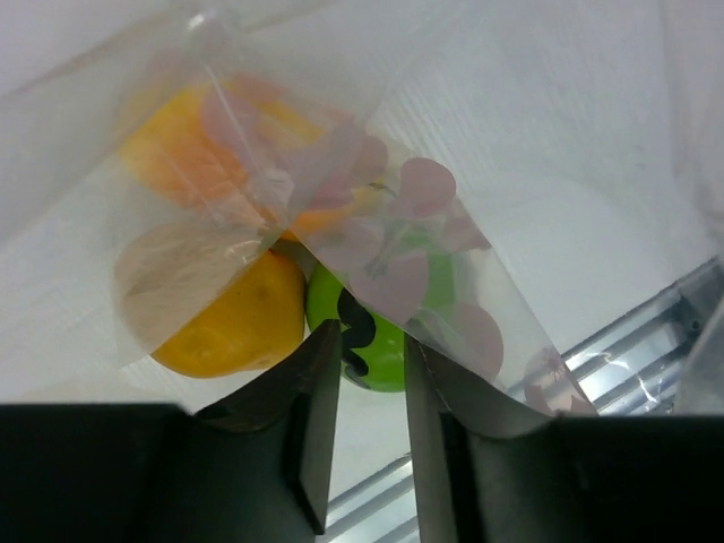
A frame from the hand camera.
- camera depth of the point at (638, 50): 253 mm.
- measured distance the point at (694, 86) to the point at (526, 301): 163 mm.
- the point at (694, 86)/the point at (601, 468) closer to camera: The point at (601, 468).
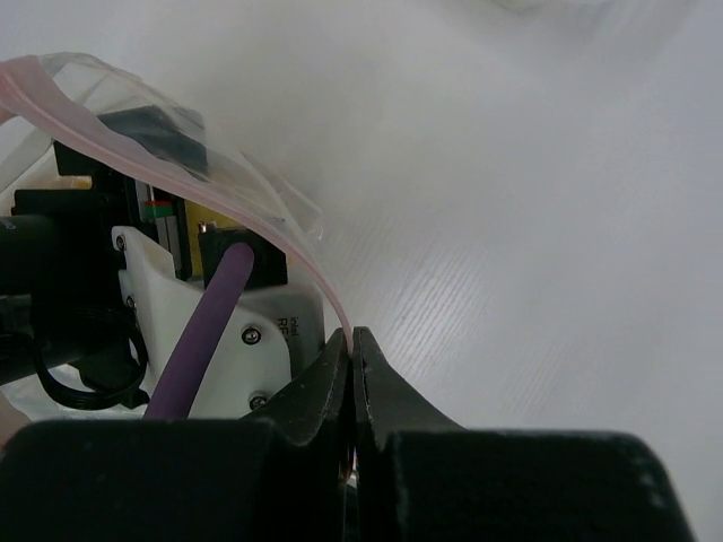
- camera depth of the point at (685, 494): 374 mm.
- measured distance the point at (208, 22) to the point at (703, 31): 374 mm.
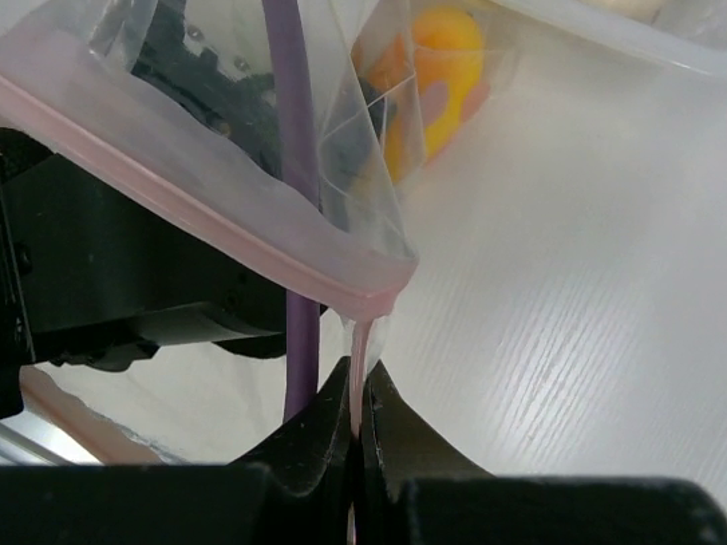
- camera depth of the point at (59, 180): 125 mm.
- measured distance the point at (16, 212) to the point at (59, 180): 22 mm.
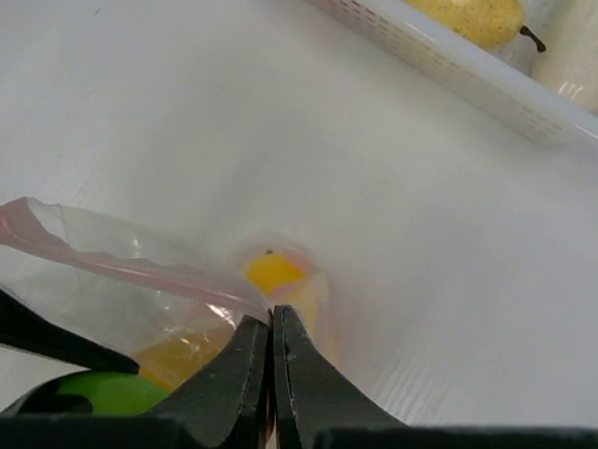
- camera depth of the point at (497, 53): 387 mm.
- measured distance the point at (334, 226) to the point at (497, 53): 171 mm.
